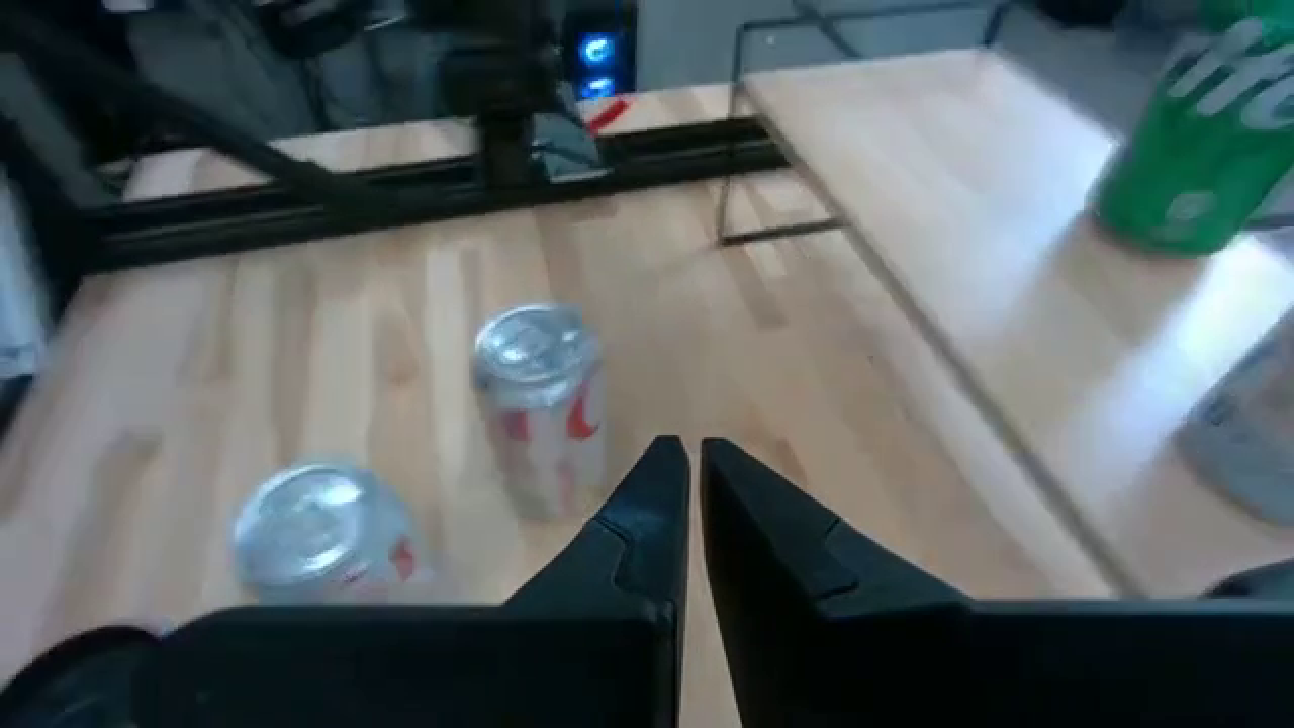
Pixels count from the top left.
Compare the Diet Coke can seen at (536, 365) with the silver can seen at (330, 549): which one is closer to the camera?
In the comparison between the Diet Coke can seen at (536, 365) and the silver can seen at (330, 549), the closer to the camera is the silver can.

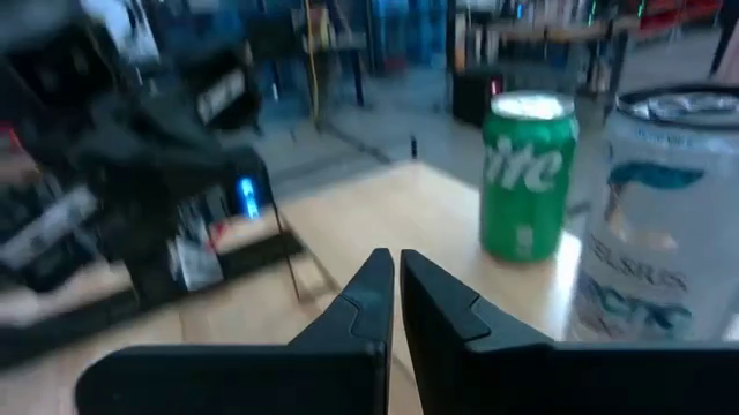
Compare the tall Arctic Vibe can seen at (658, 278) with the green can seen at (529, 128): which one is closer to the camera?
In the comparison between the tall Arctic Vibe can seen at (658, 278) and the green can seen at (529, 128), the closer to the camera is the tall Arctic Vibe can.

